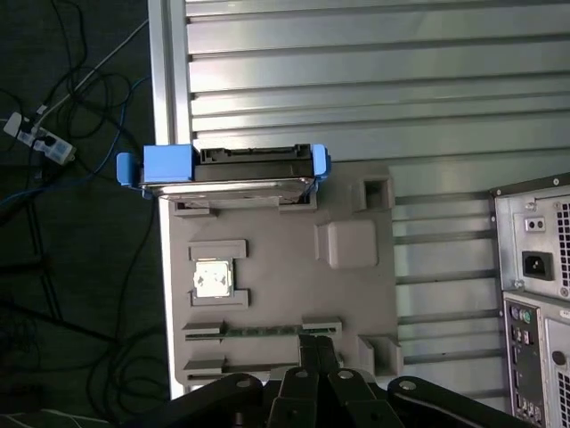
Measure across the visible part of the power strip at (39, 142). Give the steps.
Actual size ≈ 7.3 cm
Edge pixels: (35, 150), (46, 130)
Size in pixels = √((46 − 35)² + (150 − 130)²) = 23 px
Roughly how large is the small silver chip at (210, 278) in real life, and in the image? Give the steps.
Actual size ≈ 3.5 cm
Edge pixels: (193, 278), (232, 278)
Size in pixels = 232 − 193 = 39 px
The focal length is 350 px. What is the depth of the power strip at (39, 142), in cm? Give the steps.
Distance = focal length × actual size / size in pixels = 350 × 7.3 / 23 = 111.1 cm
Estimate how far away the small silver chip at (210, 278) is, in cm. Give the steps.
Distance = focal length × actual size / size in pixels = 350 × 3.5 / 39 = 31.4 cm
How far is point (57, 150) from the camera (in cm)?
111.7
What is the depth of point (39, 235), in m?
1.125
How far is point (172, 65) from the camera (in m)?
0.356
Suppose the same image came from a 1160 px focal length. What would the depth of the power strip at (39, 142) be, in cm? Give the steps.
Distance = focal length × actual size / size in pixels = 1160 × 7.3 / 23 = 368.2 cm
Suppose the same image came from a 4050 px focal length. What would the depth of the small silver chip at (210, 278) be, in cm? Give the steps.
Distance = focal length × actual size / size in pixels = 4050 × 3.5 / 39 = 363.5 cm
